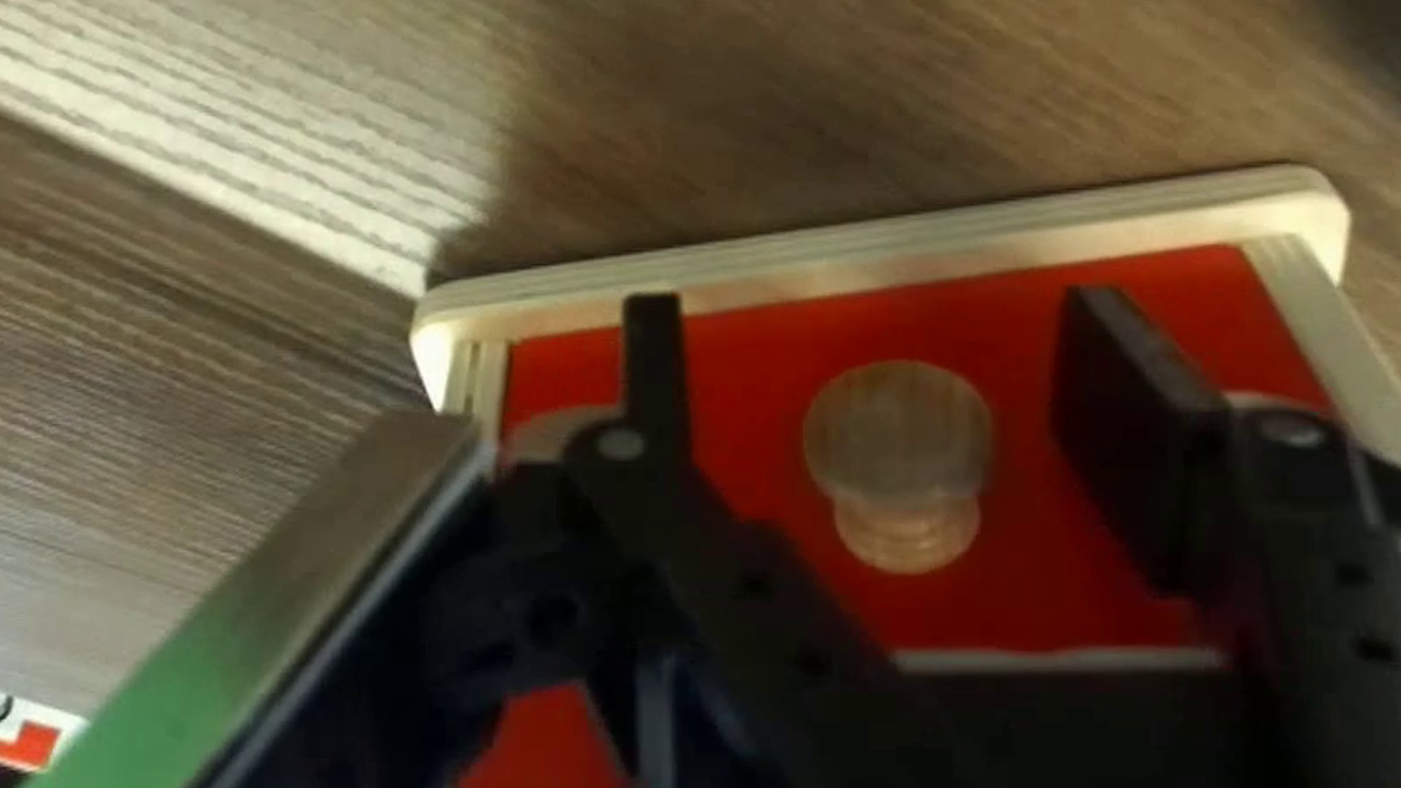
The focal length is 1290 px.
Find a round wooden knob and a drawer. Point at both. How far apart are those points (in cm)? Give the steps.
Round wooden knob: at (897, 449), depth ≈ 17.6 cm
Drawer: at (758, 389), depth ≈ 19.3 cm
Offset across the image ≈ 1.9 cm
Depth offset = 19.3 − 17.6 = 1.7 cm
Straight-line distance = √(offset across the image² + depth offset²) = √(1.9² + 1.7²) = 2.5 cm
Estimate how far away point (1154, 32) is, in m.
0.189
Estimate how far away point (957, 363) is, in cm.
19.0
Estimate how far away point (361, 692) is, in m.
0.096
